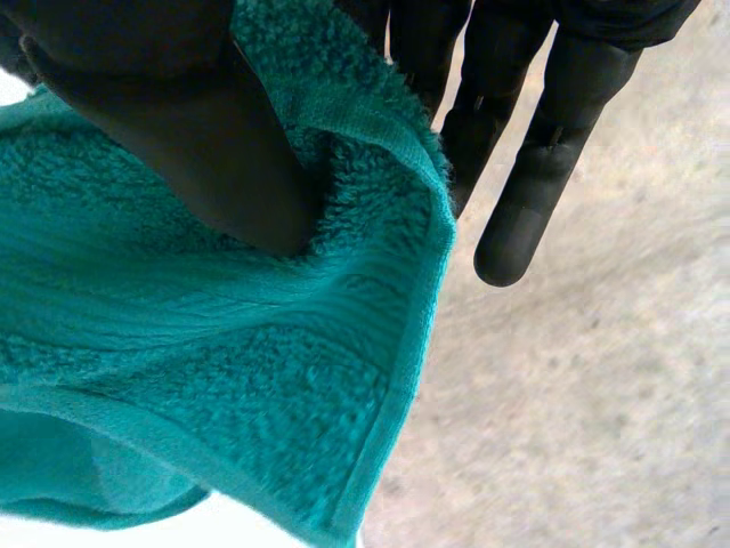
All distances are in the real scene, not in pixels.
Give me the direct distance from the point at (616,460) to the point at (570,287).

Approximately 23.1 cm

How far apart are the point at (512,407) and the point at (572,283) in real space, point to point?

Approximately 19.3 cm

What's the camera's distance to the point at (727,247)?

Approximately 57.3 cm

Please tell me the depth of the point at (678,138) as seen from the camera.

Approximately 62.0 cm

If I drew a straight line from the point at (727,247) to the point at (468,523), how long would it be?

Approximately 50.1 cm

